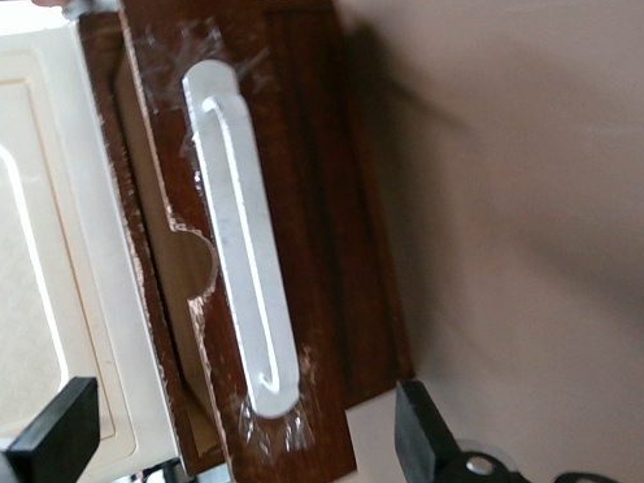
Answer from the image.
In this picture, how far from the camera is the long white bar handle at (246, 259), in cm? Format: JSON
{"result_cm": 28.5}
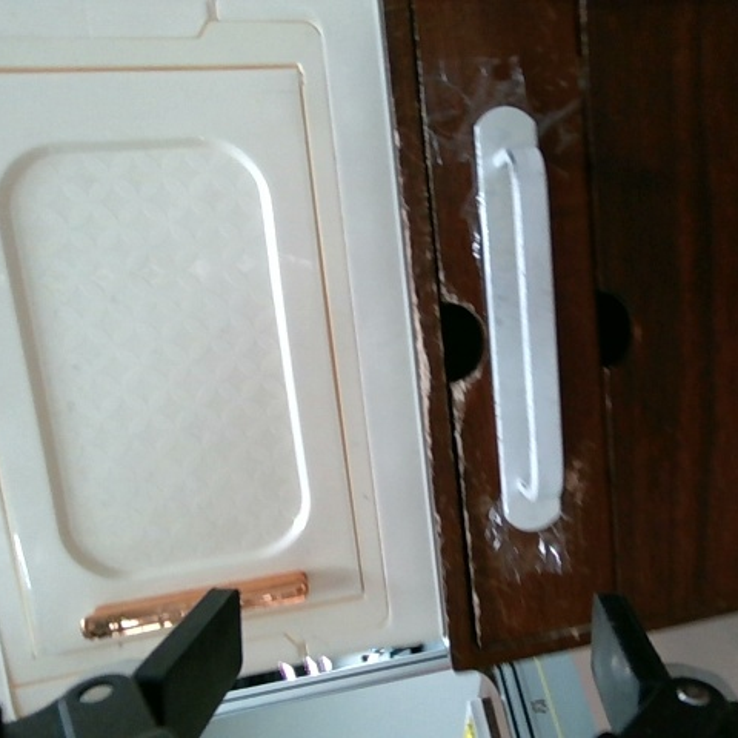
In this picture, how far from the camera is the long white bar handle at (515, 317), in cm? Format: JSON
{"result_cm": 28.4}
